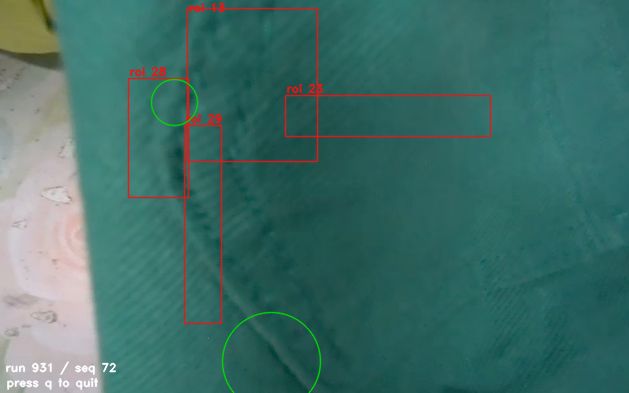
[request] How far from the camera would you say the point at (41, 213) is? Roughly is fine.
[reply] approx. 16 centimeters
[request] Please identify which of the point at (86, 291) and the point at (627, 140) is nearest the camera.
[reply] the point at (627, 140)
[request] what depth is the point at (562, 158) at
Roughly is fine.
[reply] approx. 11 centimeters
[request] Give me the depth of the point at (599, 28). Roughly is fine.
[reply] approx. 12 centimeters
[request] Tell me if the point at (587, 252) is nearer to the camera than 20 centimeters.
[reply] yep
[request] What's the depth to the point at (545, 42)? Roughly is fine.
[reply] approx. 11 centimeters
